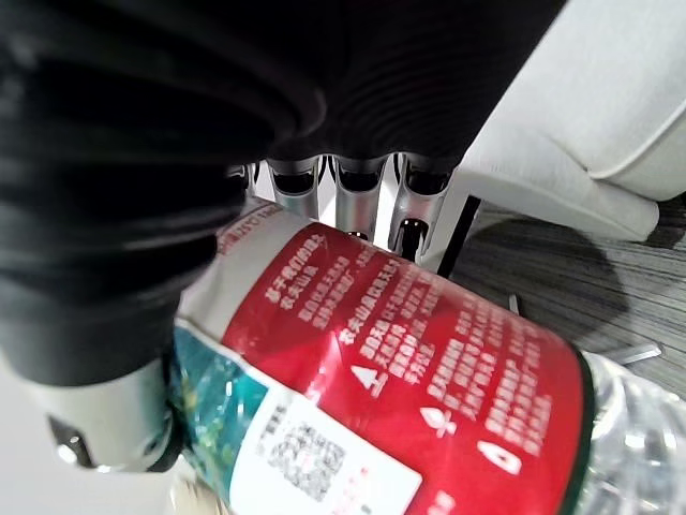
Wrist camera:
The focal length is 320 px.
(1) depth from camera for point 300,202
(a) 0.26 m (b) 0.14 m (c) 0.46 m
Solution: (b) 0.14 m
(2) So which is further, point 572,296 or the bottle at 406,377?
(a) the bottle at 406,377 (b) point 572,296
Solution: (b) point 572,296
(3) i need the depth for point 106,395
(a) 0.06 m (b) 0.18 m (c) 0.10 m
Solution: (a) 0.06 m
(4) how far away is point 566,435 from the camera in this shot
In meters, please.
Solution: 0.07 m
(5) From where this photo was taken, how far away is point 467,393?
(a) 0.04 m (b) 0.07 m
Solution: (b) 0.07 m
